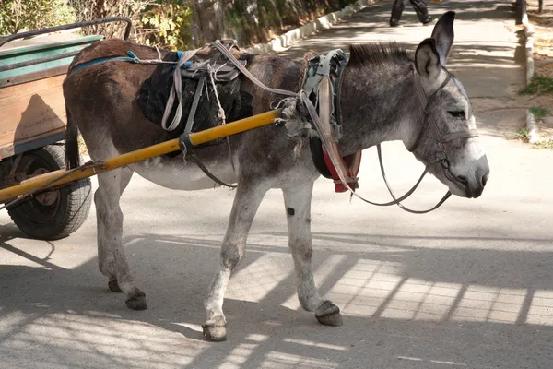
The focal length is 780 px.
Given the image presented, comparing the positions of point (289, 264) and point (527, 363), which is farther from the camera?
point (289, 264)

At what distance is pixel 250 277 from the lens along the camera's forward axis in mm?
6238

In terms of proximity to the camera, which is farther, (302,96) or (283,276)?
(283,276)

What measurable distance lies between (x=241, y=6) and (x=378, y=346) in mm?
15061

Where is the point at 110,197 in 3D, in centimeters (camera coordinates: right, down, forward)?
(-124, 10, 577)

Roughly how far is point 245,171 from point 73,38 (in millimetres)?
2439

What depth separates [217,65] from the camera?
5.09 m

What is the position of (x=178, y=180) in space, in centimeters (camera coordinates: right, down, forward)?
(-67, -3, 531)

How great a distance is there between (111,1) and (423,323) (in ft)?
27.9

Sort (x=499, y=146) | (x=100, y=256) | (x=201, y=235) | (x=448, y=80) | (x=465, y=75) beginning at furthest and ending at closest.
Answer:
(x=465, y=75), (x=499, y=146), (x=201, y=235), (x=100, y=256), (x=448, y=80)

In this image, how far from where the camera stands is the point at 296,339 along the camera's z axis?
5.11 metres

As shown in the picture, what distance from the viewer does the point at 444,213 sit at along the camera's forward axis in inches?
296

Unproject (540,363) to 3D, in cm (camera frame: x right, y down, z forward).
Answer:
(159, 107, 466)

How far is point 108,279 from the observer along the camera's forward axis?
6.14 meters

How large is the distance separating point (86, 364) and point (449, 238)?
3443mm

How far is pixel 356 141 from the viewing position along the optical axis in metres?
4.84

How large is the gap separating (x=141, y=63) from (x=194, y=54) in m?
0.42

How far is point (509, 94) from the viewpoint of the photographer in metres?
12.5

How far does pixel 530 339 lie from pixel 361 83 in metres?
1.96

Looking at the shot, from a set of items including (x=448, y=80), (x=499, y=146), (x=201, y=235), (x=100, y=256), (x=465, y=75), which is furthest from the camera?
(x=465, y=75)

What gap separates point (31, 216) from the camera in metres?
7.02

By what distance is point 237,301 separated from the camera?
5781 mm
